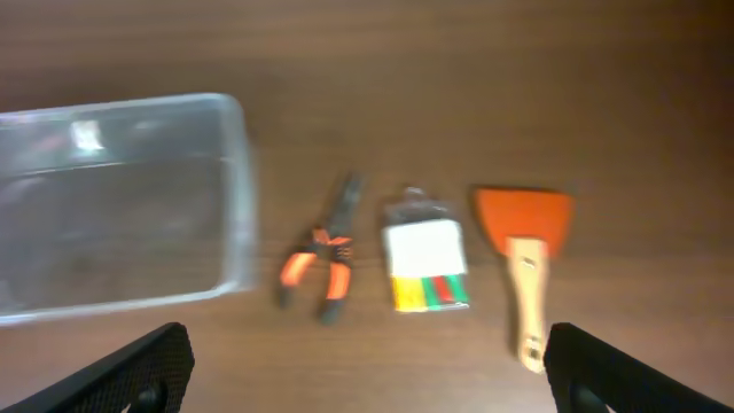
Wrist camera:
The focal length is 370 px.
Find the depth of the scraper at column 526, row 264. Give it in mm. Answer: about 376 mm
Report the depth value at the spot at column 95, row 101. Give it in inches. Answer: about 17.9 in
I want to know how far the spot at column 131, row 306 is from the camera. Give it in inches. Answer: about 15.0 in
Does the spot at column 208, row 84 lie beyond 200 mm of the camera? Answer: yes
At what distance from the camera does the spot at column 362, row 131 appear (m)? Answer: about 0.439 m
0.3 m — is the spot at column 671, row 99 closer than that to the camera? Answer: no
